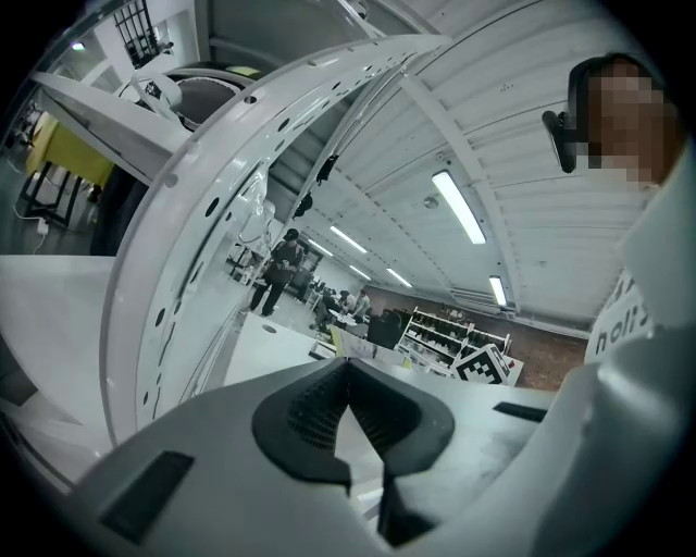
Input: Find out if pixel column 487, row 342 is farther than 7 m from the camera
a. Yes
b. No
Output: b
Input: How far back from the lens is pixel column 335, row 176?
a. 7.84 m
b. 4.54 m
c. 2.63 m
Output: c
Input: Which one's further back, pixel column 335, row 140 or pixel column 350, row 192?
a. pixel column 350, row 192
b. pixel column 335, row 140
Output: a
